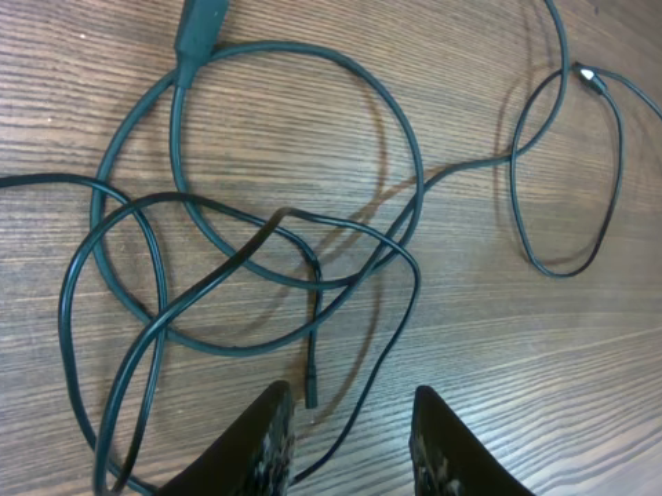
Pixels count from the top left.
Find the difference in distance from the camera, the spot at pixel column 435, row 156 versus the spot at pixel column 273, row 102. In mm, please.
Approx. 53 mm
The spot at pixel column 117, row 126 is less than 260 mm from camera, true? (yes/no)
Yes
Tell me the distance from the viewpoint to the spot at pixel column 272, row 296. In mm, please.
Approx. 218 mm
